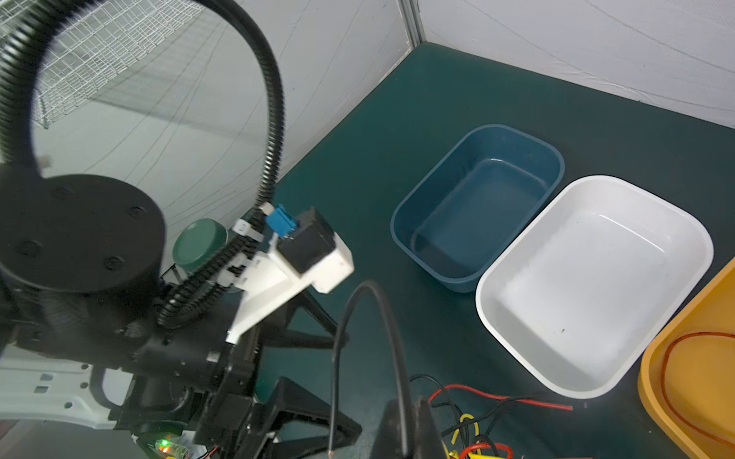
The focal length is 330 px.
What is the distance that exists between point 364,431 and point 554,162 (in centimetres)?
42.2

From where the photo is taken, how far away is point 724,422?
0.273 metres

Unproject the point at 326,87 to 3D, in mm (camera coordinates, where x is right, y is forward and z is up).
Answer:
(-84, 741, 296)

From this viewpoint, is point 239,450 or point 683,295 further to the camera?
point 683,295

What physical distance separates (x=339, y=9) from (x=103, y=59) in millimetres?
408

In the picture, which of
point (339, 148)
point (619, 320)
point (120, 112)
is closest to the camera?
point (619, 320)

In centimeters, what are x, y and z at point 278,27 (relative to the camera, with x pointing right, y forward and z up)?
(-15.9, 63.2, 35.1)

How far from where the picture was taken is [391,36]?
0.784m

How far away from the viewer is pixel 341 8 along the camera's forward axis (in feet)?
2.245

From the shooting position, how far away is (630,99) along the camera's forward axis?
19.52 inches

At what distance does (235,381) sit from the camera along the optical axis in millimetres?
210

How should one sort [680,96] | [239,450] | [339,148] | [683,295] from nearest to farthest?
[239,450]
[683,295]
[680,96]
[339,148]

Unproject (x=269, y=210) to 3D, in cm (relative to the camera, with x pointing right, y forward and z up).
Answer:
(-5.6, 20.4, 1.1)

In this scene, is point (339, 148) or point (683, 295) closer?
point (683, 295)

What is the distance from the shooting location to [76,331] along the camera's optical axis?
0.183 m

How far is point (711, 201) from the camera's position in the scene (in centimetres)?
37.2

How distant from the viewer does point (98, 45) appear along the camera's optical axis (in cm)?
50.3

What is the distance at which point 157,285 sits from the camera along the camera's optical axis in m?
0.196

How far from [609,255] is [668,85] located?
29.5cm

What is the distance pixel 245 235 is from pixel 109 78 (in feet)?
1.618

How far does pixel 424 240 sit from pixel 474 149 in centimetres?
16.4

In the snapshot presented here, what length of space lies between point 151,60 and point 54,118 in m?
0.148

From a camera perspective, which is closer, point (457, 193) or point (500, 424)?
point (500, 424)
